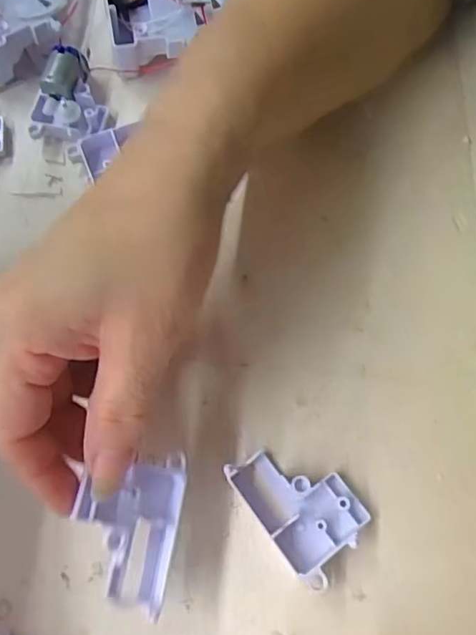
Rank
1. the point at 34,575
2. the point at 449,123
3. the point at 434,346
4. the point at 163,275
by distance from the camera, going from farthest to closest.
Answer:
the point at 449,123 > the point at 434,346 > the point at 34,575 > the point at 163,275

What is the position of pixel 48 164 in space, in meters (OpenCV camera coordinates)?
(-0.096, -0.078, 0.278)

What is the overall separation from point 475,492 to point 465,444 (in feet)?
0.061

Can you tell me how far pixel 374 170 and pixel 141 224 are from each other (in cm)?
14.7

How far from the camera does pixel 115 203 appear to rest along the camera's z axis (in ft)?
0.559

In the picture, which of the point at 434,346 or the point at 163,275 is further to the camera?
the point at 434,346

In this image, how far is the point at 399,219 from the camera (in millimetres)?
267

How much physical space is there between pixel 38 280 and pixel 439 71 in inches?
9.42

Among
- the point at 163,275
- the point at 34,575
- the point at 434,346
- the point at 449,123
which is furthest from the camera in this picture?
the point at 449,123

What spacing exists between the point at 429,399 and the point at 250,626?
0.113 meters

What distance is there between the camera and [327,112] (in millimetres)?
261

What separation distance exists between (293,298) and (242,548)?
10.6cm

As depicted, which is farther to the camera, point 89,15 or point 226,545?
point 89,15

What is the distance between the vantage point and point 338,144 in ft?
0.876

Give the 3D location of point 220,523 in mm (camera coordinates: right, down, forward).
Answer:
(-7, 81, 228)

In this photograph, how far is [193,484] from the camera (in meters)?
0.234

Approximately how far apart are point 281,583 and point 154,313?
12.1 centimetres

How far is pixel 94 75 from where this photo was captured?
0.291 meters

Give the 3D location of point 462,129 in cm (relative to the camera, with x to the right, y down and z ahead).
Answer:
(11.3, -9.6, 28.4)

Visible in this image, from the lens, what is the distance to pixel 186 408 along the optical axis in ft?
0.787

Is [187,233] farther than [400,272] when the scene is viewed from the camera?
No

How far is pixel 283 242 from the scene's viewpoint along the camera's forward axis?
0.859 feet

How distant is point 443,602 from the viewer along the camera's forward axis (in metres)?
0.219
